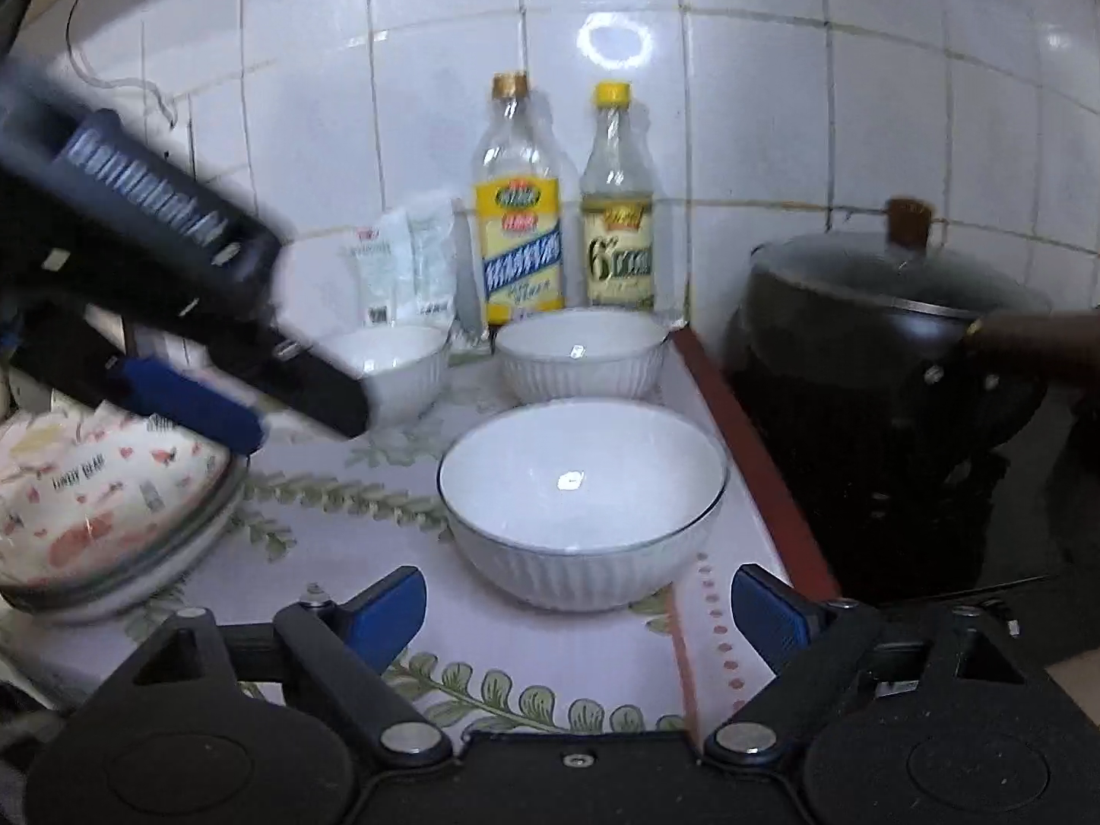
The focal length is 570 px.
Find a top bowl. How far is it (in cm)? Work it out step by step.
Position in the image: (601, 370)
Opposite edges: (502, 357), (664, 351)
Size in pixels = sqrt((664 - 502)^2 + (357 - 351)^2) = 162 px
Actual size ≈ 10.3 cm
Distance from the camera = focal length * actual size / size in pixels = 570 * 10.3 / 162 = 36.2 cm
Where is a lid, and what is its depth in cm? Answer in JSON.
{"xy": [863, 268], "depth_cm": 34.1}
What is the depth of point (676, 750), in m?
0.057
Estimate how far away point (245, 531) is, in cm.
29.7
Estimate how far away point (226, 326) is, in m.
0.105
